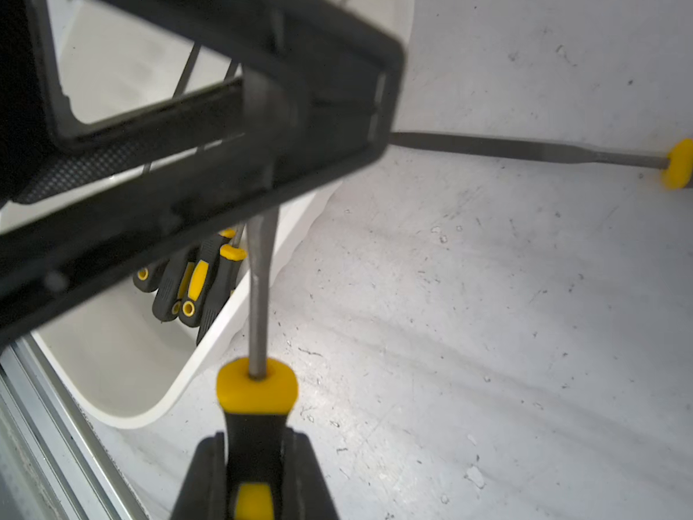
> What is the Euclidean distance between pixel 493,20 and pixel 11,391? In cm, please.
44.6 cm
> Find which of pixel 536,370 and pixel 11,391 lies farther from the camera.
Pixel 11,391
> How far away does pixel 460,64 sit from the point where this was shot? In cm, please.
19.7 cm
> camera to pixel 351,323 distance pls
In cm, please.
21.7 cm
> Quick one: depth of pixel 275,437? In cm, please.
8.0 cm
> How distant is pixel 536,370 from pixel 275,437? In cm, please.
14.9 cm
